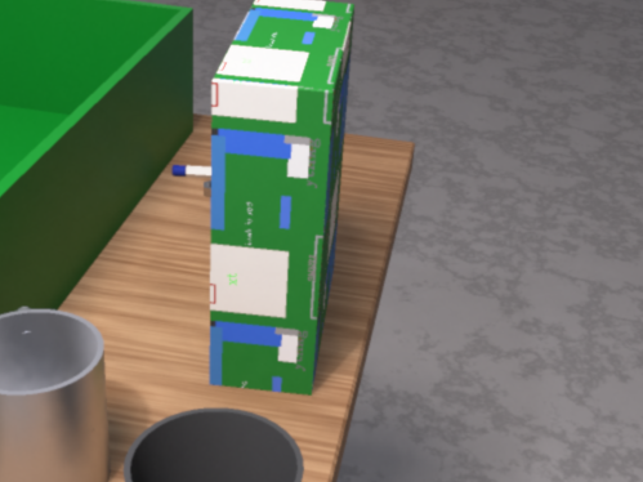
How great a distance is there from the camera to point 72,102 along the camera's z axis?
99.8 centimetres

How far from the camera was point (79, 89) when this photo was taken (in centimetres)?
99.0

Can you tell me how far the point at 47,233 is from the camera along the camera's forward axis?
0.69 metres

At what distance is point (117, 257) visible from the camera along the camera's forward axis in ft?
2.59

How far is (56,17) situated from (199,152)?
17.9cm

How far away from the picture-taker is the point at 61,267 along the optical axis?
2.361ft

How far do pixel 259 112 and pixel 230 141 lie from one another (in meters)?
0.02

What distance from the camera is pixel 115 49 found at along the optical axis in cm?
96.3

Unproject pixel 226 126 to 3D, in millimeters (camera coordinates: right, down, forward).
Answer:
(-52, -62, 573)

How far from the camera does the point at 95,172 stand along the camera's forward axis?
2.489 ft

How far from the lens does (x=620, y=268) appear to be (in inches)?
82.53

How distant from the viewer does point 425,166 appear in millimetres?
2454

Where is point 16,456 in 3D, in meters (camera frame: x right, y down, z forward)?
(-0.154, 0.109, 0.528)

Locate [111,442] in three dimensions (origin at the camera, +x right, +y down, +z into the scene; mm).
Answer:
(-123, 118, 610)
